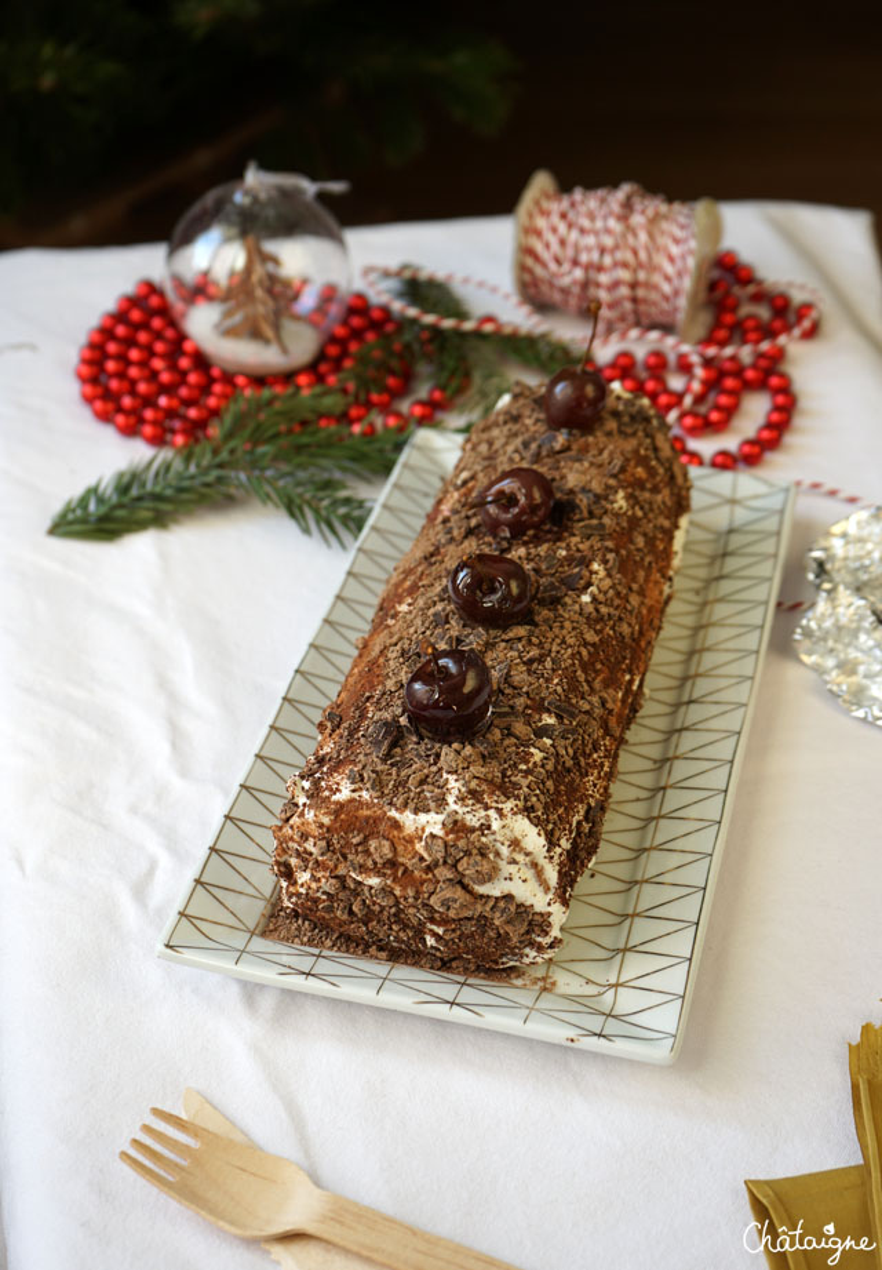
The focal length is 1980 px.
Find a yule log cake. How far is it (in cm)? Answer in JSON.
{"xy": [489, 695], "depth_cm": 64.1}
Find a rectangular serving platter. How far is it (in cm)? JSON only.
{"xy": [640, 828], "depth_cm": 69.1}
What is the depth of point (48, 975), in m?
0.655
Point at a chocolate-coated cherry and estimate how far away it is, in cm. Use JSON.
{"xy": [576, 392], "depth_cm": 74.5}
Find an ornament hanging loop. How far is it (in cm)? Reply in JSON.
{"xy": [291, 181], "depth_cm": 86.4}
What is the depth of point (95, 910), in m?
0.672
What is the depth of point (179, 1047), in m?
0.638
